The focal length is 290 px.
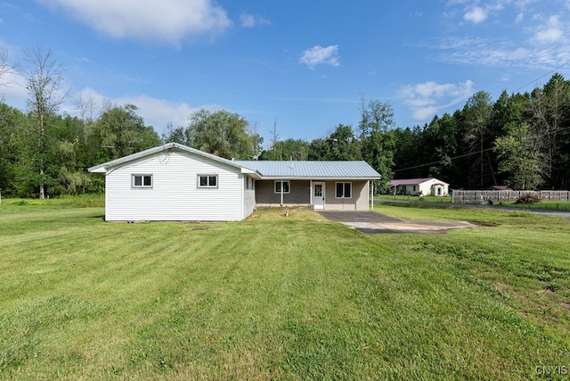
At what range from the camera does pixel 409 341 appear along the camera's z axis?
9.73 ft

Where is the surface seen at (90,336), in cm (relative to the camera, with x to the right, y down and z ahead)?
(-209, 157, 316)

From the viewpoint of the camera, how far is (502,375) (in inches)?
96.3

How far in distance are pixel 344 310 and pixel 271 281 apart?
1.52 meters

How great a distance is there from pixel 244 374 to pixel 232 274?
113 inches

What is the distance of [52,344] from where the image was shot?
9.84ft

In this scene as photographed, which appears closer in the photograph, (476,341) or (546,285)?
(476,341)

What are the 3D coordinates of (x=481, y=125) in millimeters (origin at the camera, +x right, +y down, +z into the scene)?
(34672, -11479, 51906)

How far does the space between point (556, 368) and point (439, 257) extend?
3934mm

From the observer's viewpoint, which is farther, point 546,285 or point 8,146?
point 8,146

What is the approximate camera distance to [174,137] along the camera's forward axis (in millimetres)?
54625

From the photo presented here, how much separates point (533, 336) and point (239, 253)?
5385 millimetres

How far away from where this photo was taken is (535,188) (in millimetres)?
40188

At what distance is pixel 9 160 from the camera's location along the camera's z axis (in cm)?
3828

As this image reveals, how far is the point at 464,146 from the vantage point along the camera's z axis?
5706 centimetres

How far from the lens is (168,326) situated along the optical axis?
339 cm

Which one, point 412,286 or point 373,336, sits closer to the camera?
point 373,336

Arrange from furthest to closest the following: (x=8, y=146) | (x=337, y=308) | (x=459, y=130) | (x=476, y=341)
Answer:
1. (x=459, y=130)
2. (x=8, y=146)
3. (x=337, y=308)
4. (x=476, y=341)

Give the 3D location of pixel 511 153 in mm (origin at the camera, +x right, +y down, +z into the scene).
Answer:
(30429, -5022, 39469)

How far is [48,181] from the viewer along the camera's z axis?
32.7m

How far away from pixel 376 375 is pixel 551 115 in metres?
55.5

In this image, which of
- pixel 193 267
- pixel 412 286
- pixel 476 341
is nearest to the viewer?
pixel 476 341

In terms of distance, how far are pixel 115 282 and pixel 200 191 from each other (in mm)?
9619
